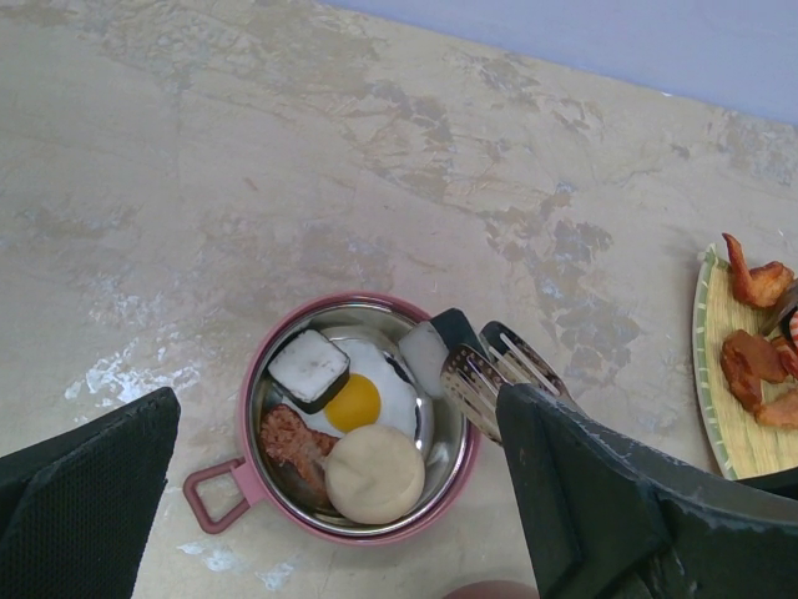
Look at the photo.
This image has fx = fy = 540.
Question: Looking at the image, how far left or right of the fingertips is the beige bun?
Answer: Right: 0.8 cm.

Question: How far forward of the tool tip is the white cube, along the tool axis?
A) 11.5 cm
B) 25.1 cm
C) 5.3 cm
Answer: A) 11.5 cm

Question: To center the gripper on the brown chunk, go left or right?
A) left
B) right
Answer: A) left

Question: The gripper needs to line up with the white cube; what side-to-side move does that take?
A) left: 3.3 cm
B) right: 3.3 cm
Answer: A) left: 3.3 cm

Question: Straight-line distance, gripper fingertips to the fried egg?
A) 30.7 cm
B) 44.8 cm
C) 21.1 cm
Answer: C) 21.1 cm

